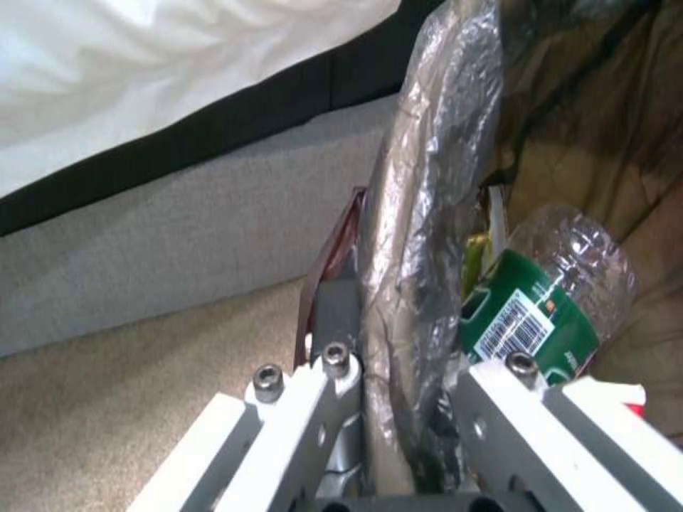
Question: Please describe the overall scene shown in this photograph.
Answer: The photograph looks down past a gripper with white and grey jaws at the edge of a bin lined with translucent plastic. Discarded items, including a clear bottle with a green label, lie inside the bin on the right. On the left are a beige carpeted floor and a grey fabric-covered base with black and white material above it.

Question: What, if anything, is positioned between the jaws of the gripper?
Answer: The rim of a bin, covered by a thin translucent plastic liner, is positioned between the jaws.

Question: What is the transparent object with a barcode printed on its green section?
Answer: A clear plastic bottle

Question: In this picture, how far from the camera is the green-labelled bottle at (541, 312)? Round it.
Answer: about 15 cm

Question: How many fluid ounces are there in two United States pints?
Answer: Two United States pints are equal to 32 United States fluid ounces.

